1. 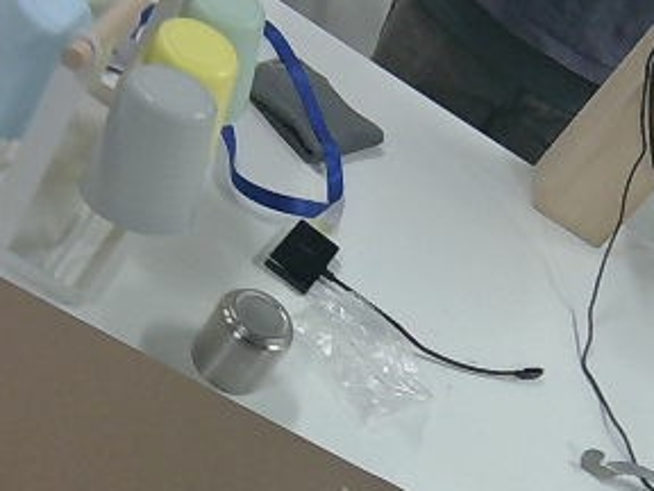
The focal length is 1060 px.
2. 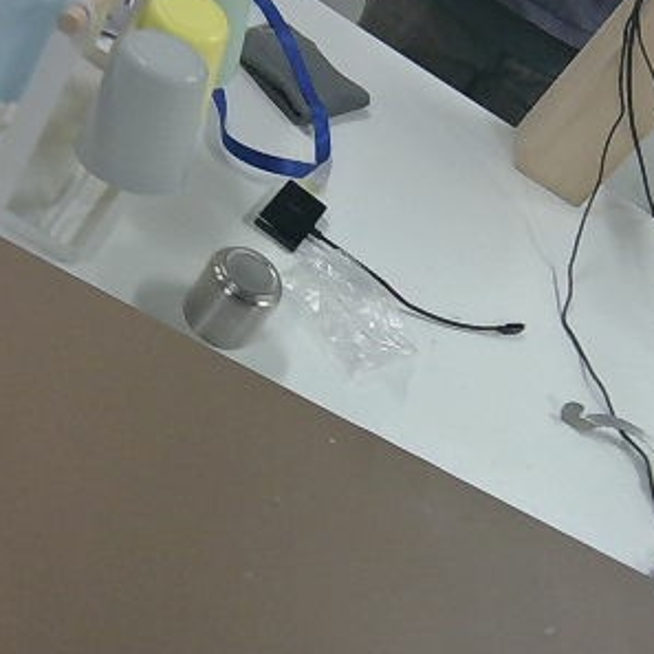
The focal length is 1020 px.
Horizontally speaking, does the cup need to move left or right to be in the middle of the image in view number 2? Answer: Right
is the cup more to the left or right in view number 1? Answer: Left
